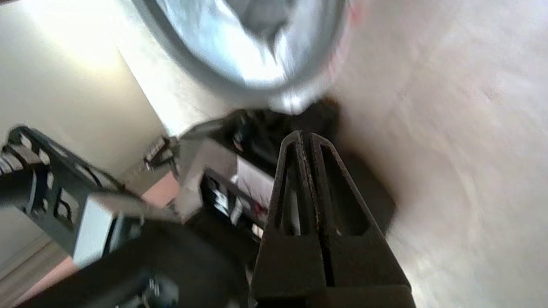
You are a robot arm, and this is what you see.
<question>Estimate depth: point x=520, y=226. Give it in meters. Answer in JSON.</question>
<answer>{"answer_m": 0.524}</answer>
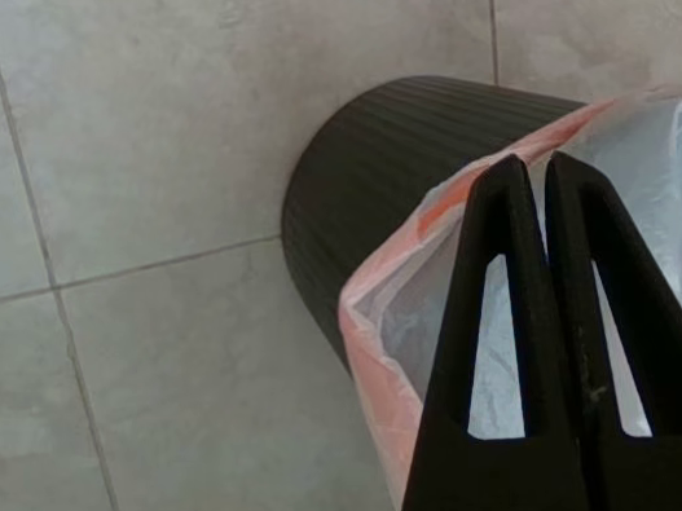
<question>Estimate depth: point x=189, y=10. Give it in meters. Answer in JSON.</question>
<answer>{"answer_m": 0.503}</answer>
